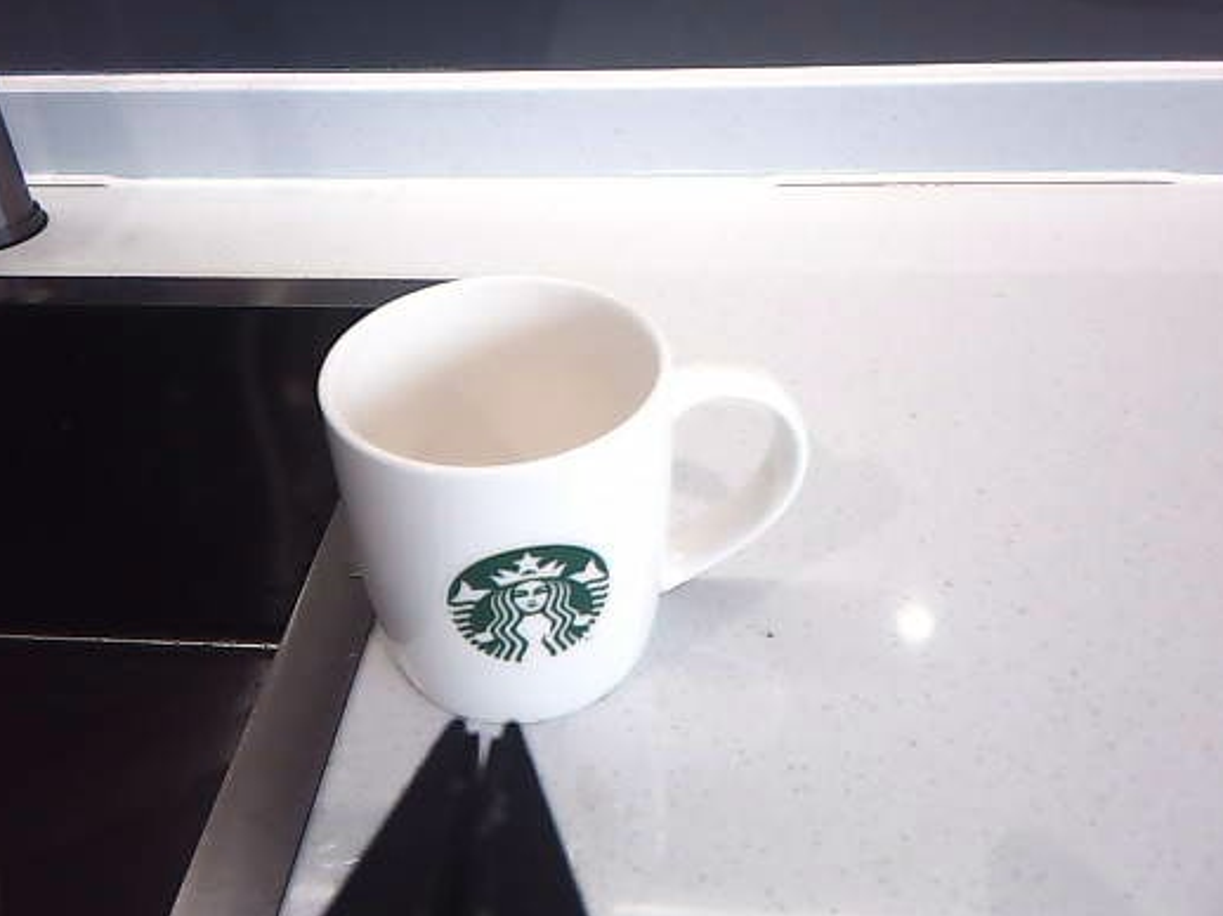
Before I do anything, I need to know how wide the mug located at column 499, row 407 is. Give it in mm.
About 104 mm
